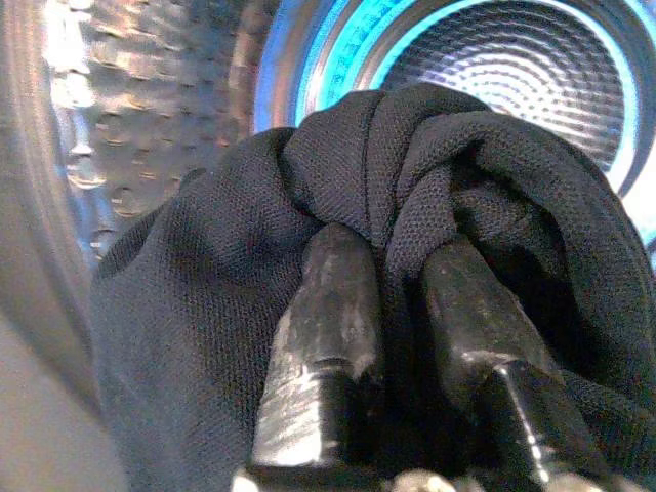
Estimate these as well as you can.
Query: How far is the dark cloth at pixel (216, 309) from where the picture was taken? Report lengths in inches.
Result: about 3.2 inches
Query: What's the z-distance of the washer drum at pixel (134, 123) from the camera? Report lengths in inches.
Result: about 13.6 inches
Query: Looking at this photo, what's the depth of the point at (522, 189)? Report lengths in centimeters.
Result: about 7.8 centimeters
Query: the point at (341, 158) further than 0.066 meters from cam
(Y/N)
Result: Y
